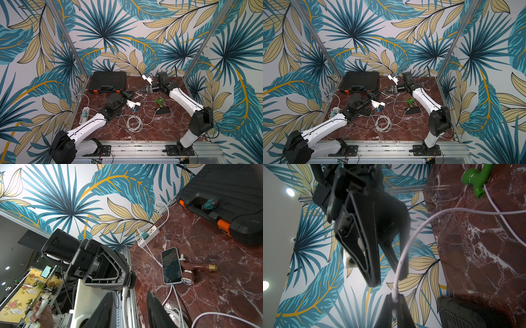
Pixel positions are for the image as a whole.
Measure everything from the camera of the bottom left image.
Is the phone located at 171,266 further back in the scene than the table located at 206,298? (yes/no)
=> yes
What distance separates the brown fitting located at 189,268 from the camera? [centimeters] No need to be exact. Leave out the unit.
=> 32
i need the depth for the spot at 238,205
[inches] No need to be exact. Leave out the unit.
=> 10
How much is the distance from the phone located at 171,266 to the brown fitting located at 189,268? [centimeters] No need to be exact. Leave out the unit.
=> 7
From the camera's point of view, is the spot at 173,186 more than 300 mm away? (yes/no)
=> yes
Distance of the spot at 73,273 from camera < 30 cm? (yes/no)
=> yes
